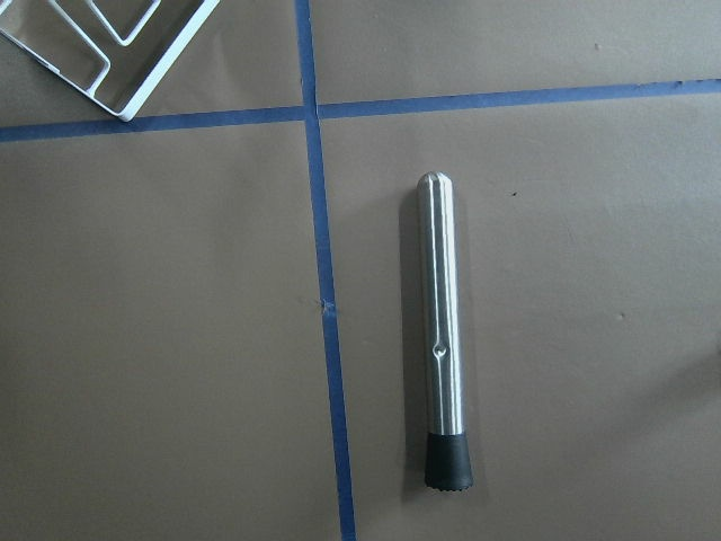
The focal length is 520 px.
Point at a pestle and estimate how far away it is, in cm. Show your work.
Position in the image: (443, 337)
Opposite edges: (428, 172), (449, 491)
Span in pixels = √((449 - 428)² + (491 - 172)²) = 320 px
Physical span ≈ 20.7 cm
Distance = focal length × physical span / span in pixels = 520 × 20.7 / 320 = 33.6 cm
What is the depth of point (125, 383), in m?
0.348
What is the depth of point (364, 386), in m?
0.359
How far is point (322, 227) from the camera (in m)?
0.357
